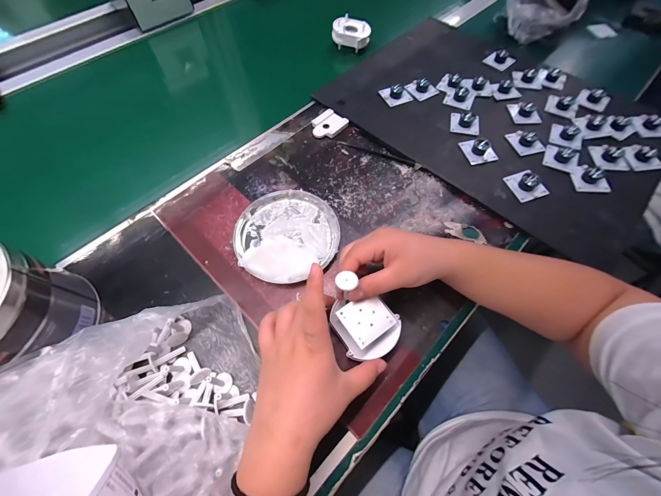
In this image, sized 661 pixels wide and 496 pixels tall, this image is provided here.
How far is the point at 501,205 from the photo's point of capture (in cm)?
37.0

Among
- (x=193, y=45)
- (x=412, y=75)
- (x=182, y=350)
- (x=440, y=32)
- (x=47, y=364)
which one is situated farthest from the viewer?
(x=193, y=45)

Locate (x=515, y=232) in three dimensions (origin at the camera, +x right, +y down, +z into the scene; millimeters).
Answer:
(238, -20, 360)

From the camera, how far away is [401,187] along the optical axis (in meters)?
0.397

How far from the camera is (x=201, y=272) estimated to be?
1.109ft

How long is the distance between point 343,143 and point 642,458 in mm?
430

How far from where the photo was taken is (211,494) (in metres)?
0.223

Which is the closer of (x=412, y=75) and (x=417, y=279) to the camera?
(x=417, y=279)

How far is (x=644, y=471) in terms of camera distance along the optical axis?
177 mm

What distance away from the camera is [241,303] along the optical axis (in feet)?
1.054

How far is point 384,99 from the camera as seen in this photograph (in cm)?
46.9

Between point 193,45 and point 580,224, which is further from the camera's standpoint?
point 193,45

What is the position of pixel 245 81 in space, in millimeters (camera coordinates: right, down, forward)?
(-255, -500, 844)

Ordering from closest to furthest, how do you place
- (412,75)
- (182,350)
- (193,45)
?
1. (182,350)
2. (412,75)
3. (193,45)

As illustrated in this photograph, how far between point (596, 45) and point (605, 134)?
1.162 feet

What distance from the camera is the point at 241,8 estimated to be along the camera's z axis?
2.310 ft

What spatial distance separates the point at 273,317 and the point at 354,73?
1.512 feet

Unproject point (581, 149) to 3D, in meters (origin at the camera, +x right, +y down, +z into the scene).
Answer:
(0.365, -0.143, 0.410)

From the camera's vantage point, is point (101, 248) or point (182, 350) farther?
point (101, 248)

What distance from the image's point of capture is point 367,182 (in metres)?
0.401

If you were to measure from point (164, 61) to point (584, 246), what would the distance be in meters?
0.872

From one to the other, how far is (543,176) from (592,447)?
12.67 inches

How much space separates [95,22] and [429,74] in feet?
2.384
